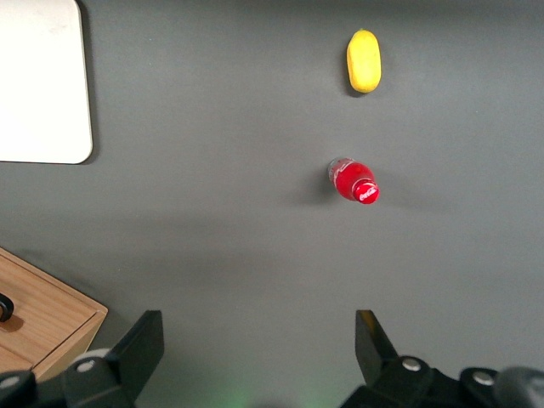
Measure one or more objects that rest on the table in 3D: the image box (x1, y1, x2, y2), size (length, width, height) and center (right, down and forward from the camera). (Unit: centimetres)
- red soda bottle: [328, 157, 379, 204]; [4.2, 4.0, 18.7]; [10.3, -4.1, 45.7] cm

